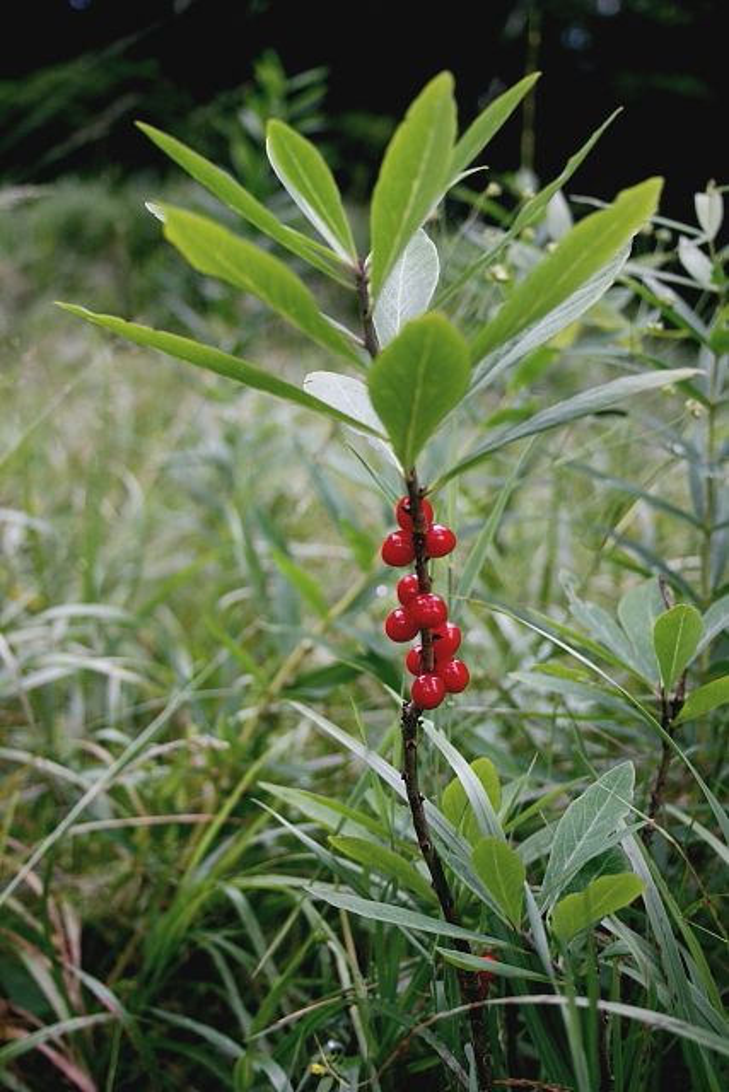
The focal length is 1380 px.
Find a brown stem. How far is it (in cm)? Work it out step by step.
Position in the image: (412, 739)
Edges: (364, 268), (480, 1087)
Size in pixels = sqrt((480 - 364)^2 + (1087 - 268)^2) = 827 px
Physical size ≈ 21.7 cm
Distance from the camera = focal length * physical size / size in pixels = 1380 * 21.7 / 827 = 36.2 cm
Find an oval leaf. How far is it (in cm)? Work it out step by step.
Position in the image: (412, 174)
Edges: (373, 294), (448, 72)
Size in pixels = sqrt((448 - 373)^2 + (294 - 72)^2) = 234 px
Physical size ≈ 5.1 cm
Distance from the camera = focal length * physical size / size in pixels = 1380 * 5.1 / 234 = 30.1 cm
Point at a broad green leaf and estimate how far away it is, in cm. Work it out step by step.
Position in the image: (209, 362)
Edges: (58, 304), (362, 427)
Size in pixels = sqrt((362 - 58)^2 + (427 - 304)^2) = 328 px
Physical size ≈ 7.7 cm
Distance from the camera = focal length * physical size / size in pixels = 1380 * 7.7 / 328 = 32.4 cm
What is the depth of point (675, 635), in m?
0.38
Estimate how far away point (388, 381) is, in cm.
30.1
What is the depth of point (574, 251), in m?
0.30
